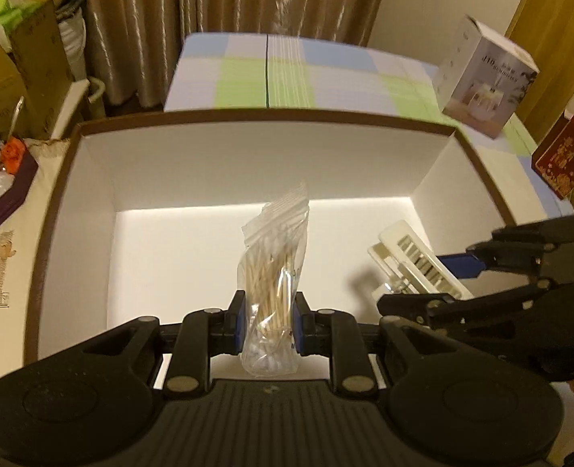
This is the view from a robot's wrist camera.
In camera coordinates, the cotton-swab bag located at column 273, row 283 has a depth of 13.6cm.
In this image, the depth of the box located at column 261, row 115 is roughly 21.4cm.
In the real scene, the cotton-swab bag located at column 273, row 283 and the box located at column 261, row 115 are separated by 13.6cm, point to point.
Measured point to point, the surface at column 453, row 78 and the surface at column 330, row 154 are 37.8cm apart.
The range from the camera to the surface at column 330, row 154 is 26.0cm.
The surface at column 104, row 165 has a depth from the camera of 21.4cm.
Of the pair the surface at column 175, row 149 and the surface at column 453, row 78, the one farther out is the surface at column 453, row 78.
